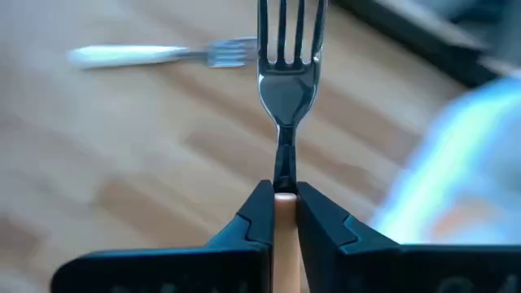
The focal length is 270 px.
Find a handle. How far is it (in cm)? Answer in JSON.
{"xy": [93, 56], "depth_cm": 23.9}
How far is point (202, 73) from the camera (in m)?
0.24
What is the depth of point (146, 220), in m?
0.24
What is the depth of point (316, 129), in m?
0.24
